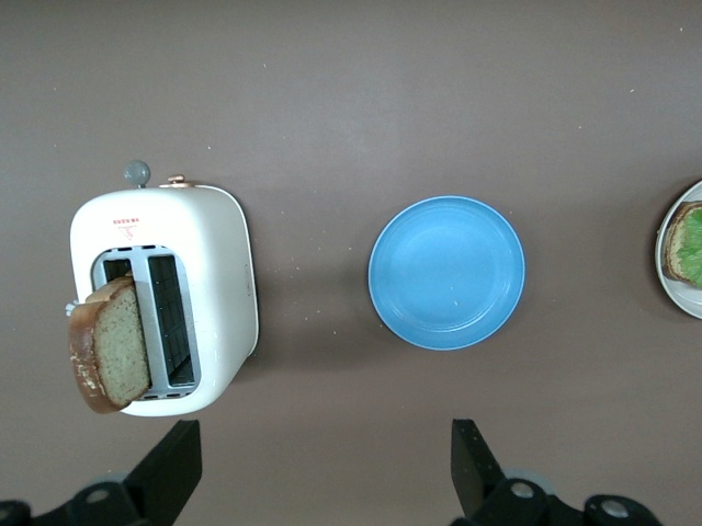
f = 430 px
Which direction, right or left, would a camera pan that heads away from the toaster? Right
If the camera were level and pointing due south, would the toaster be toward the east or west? East
